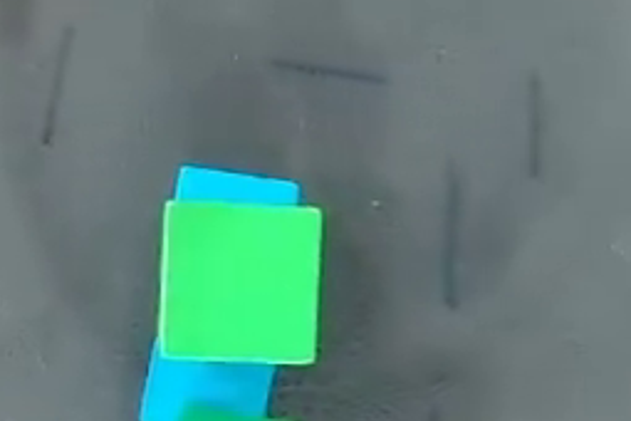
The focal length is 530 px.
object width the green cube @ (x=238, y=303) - 29 mm
